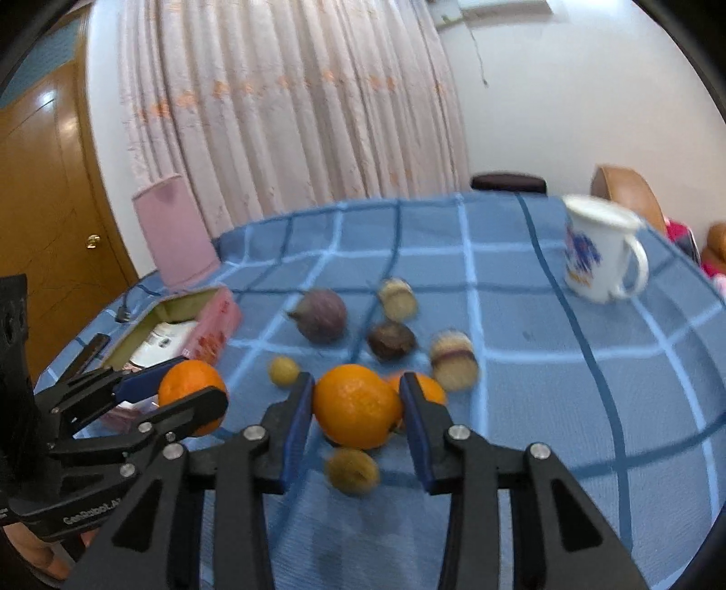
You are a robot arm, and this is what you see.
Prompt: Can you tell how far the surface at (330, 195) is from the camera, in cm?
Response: In this image, the depth of the surface at (330, 195) is roughly 141.6 cm.

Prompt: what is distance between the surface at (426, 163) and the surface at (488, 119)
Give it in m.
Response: The surface at (426, 163) and the surface at (488, 119) are 0.830 m apart.

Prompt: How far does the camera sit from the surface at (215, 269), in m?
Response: Along the camera's viewing axis, the surface at (215, 269) is 0.521 m out.

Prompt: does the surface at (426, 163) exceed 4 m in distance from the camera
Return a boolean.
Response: false

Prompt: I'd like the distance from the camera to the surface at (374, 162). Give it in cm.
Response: Seen from the camera, the surface at (374, 162) lies at a depth of 150.3 cm.

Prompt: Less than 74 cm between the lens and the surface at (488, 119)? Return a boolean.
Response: false

